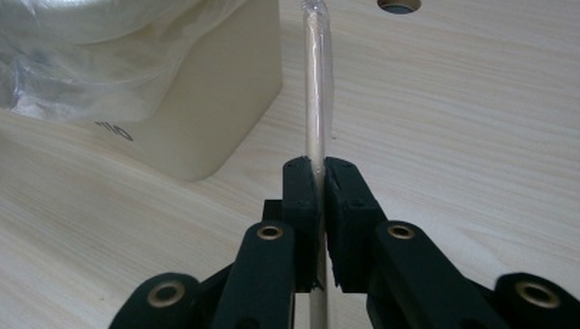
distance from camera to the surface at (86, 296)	20 cm
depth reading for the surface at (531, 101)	26 cm
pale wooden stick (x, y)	(316, 98)
